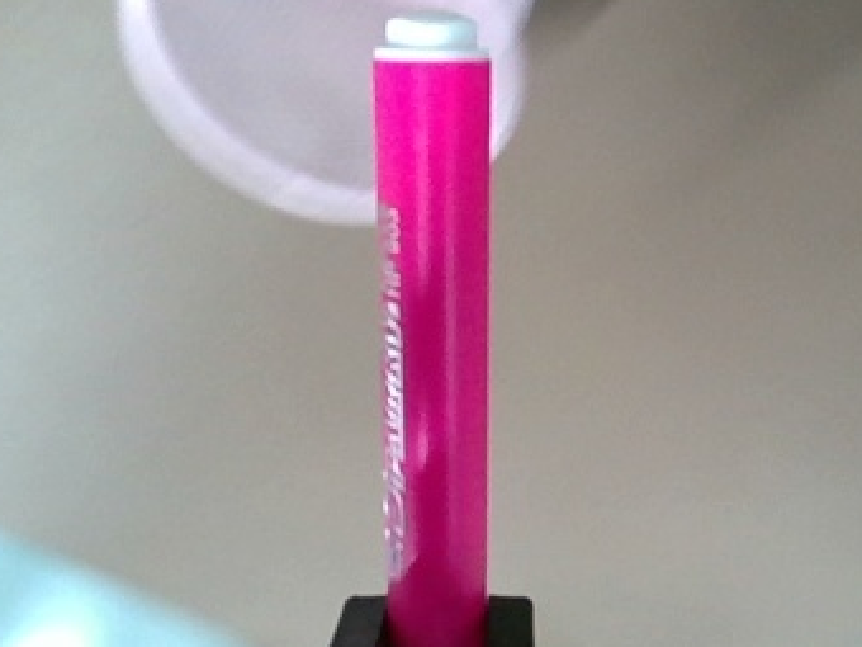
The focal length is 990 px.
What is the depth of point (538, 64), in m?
0.318
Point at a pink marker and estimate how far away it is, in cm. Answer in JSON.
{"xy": [429, 69], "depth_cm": 11.9}
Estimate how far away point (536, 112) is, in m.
0.333
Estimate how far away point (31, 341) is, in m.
0.527
